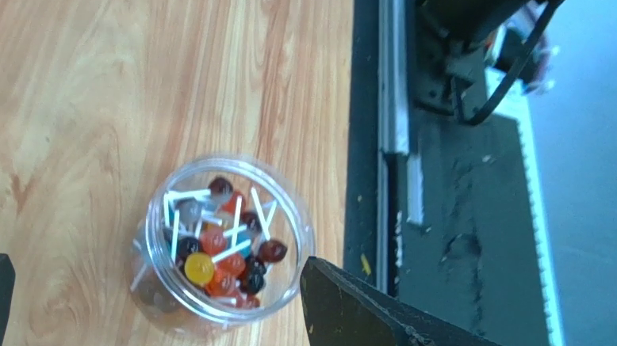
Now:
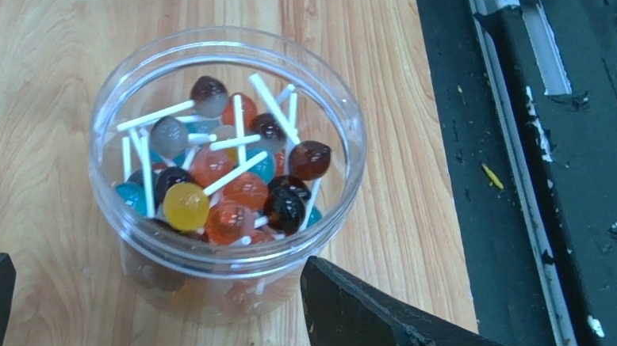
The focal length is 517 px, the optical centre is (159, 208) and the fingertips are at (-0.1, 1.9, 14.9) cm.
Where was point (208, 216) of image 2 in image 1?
[210, 278]
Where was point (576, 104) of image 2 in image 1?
[422, 232]
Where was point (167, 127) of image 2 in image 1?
[190, 204]
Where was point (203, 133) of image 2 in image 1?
[210, 211]
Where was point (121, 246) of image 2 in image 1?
[141, 272]
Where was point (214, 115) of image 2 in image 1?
[220, 202]
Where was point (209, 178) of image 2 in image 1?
[213, 250]
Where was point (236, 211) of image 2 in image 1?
[225, 277]
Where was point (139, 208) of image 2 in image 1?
[166, 255]
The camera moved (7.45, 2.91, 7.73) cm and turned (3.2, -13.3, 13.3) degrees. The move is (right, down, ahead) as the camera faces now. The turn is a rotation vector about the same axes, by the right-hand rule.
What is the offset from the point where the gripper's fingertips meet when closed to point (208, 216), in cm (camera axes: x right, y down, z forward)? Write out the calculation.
In image 1: (210, 278)
Lens distortion: small
With the camera's turn undone = (210, 278) rotated by (-3.2, 13.3, -13.3) degrees = (356, 283)
Parallax in x = 356 - 208 = 148 px
Pixels from centre = 356 - 159 = 197 px
Depth = (focal length × move right - pixels from centre × move ahead) / parallax = (517 × 7.45 - 197 × 7.73) / 148 = (3851.65 - 1522.81) / 148 = 2328.84 / 148 = 15.7 cm
Right of the camera = (x - centre x) × depth / focal length = (208 - 159) × 15.7 / 517 = 1.5 cm
Down from the camera = (y - centre y) × depth / focal length = (216 - 208) × 15.7 / 517 = 0.2 cm
From the fingertips = (right, down, depth) - fingertips = (1.5, 0.2, 15.7) - (-0.1, 1.9, 14.9) = (1.6, -1.7, 0.8) cm
If I closed now, would that point be between the fingertips? no
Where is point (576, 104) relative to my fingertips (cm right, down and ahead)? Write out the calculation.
In image 1: (422, 232)
Lens distortion: small
With the camera's turn undone = (422, 232) rotated by (-3.2, 13.3, -13.3) degrees = (598, 180)
Parallax in y = 180 - 104 = 76 px
Pixels from centre = 180 - 208 = -28 px
Depth = (focal length × move down - pixels from centre × move ahead) / parallax = (517 × 2.91 - (-28) × 7.73) / 76 = (1504.47 - (-216.44)) / 76 = 1720.91 / 76 = 22.6 cm
Right of the camera ≈ 18.5 cm
Down from the camera ≈ -4.6 cm
From the fingertips = (right, down, depth) - fingertips = (18.5, -4.6, 22.6) - (-0.1, 1.9, 14.9) = (18.6, -6.5, 7.7) cm
If I closed now, would that point be between the fingertips? no
